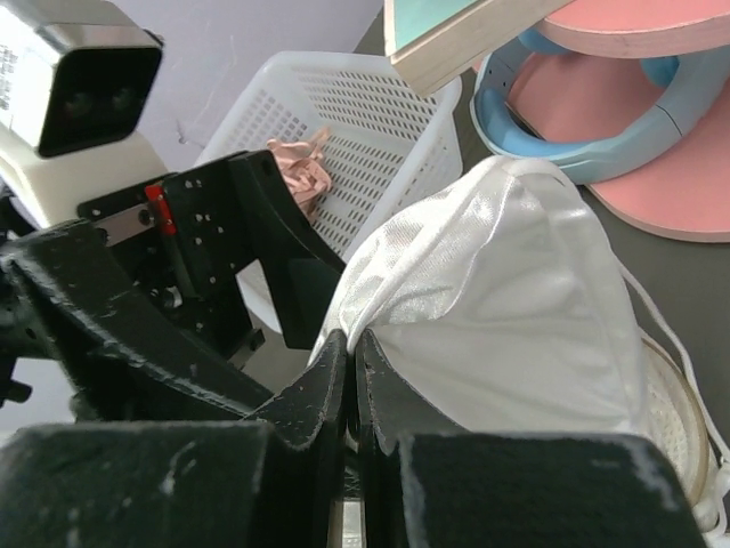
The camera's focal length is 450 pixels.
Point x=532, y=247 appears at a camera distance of 15.1 cm.
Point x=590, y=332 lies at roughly 17.4 cm from the camera.
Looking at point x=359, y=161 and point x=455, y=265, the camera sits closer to point x=455, y=265.
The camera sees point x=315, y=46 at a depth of 70.1 cm.
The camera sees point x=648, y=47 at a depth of 17.9 cm.
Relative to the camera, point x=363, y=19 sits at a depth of 73.0 cm.
